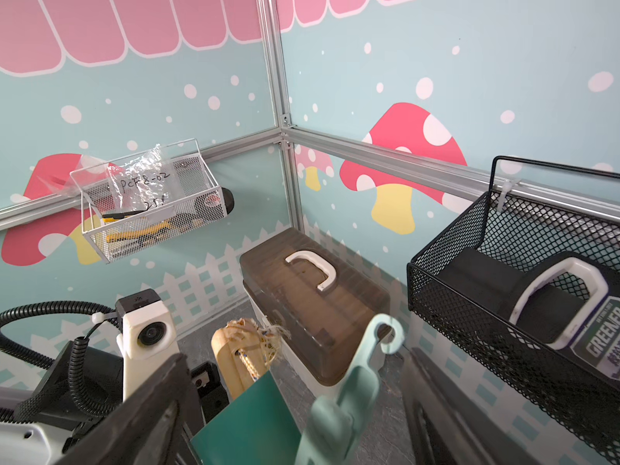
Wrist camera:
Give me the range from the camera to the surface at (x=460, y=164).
That's 39.7 centimeters.
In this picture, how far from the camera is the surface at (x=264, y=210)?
About 80.6 centimeters.
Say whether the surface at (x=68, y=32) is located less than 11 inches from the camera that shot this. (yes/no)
No
